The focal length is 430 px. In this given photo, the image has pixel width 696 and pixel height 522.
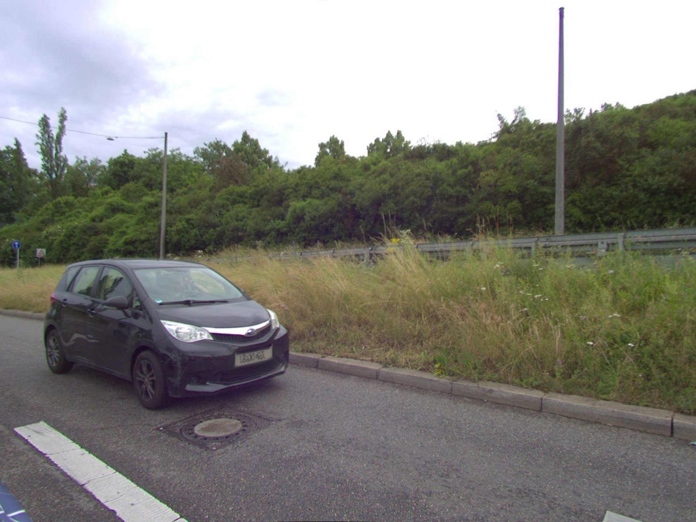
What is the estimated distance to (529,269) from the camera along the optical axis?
758 cm

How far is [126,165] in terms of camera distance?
228 feet

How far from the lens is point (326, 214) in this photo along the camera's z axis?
29.6 m

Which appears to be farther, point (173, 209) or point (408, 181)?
point (173, 209)

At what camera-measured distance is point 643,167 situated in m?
19.6

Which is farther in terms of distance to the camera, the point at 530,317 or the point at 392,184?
the point at 392,184

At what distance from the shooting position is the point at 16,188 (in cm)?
7076

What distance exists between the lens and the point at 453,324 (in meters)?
6.18

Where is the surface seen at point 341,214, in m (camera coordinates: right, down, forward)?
(-0.43, -3.08, 29.48)

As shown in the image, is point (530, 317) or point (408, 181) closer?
point (530, 317)

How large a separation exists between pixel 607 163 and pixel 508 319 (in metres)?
18.8

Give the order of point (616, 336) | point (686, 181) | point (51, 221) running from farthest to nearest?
point (51, 221)
point (686, 181)
point (616, 336)

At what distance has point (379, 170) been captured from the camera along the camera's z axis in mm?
32357

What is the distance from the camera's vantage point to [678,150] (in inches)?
773

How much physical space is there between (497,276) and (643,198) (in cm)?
1626

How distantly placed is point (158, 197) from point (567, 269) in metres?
42.8

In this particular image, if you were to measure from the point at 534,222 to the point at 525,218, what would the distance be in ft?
2.10

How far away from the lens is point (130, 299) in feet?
15.6

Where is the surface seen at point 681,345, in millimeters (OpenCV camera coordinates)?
(3384, 838, 4605)

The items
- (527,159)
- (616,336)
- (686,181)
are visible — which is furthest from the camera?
(527,159)

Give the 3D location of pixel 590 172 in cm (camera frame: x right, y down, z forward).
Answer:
(1193, -426, 2210)

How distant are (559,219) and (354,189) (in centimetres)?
1251

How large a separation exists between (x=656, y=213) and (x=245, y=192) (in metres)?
28.9
